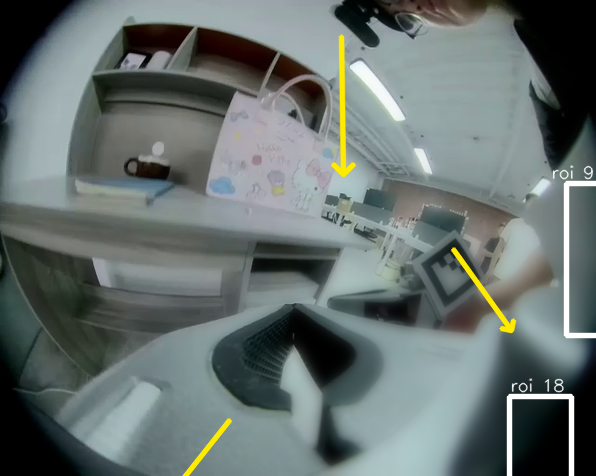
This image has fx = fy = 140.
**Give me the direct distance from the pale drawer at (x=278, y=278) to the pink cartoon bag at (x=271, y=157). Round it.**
0.31m.

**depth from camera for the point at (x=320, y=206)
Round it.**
0.46m.

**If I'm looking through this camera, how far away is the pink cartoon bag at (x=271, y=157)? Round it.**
0.33m.

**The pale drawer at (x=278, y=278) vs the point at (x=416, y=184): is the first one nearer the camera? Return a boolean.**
True

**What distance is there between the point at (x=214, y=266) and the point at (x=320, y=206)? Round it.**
0.37m.

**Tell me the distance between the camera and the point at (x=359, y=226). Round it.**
3.11m.

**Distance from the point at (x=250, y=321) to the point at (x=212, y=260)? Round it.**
0.15m.

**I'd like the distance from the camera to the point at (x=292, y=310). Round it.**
0.10m.

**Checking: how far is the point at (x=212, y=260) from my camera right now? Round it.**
0.20m.

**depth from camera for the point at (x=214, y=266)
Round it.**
0.20m.

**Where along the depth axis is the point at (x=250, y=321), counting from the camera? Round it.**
0.08m.

